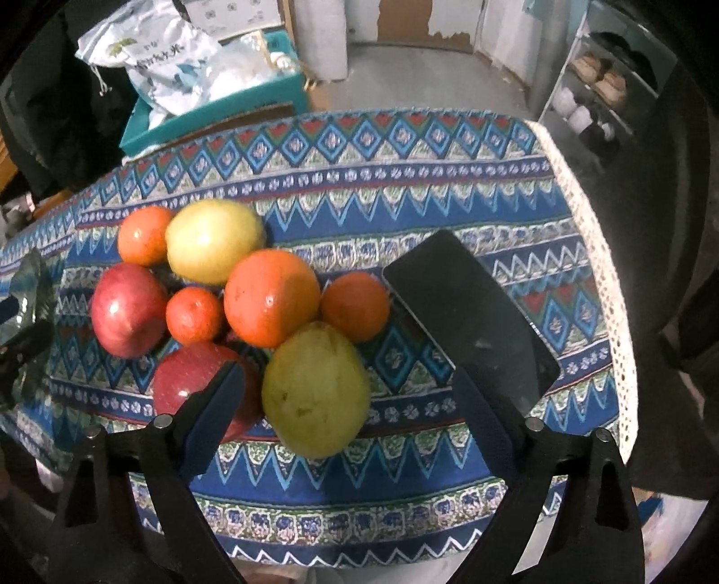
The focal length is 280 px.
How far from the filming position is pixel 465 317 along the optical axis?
0.630ft

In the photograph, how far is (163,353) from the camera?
19.7 cm

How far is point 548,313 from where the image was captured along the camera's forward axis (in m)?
0.190

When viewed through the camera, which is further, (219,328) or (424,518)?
(219,328)

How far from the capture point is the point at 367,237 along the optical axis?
230 mm

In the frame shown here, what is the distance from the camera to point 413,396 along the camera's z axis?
183mm

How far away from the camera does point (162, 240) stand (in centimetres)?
18.4

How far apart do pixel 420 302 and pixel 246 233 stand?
0.445ft

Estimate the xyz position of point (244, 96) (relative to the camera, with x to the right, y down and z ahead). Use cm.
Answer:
(-16.5, -31.0, 34.1)

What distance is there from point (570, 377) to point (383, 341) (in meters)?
0.165

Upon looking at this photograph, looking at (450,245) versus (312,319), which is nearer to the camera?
(312,319)

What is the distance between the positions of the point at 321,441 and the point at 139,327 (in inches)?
5.75

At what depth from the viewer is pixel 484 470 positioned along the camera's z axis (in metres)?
0.151

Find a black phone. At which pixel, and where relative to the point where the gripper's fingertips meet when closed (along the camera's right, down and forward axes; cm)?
(472, 310), offset (9.2, -2.2, 6.4)

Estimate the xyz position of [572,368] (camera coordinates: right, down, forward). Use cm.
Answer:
(18.8, 6.5, 16.9)

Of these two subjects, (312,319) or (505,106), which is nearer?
(312,319)

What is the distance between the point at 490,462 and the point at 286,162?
0.273m

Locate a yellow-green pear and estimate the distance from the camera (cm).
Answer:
(315, 391), 13.2 cm

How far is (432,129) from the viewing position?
243 mm
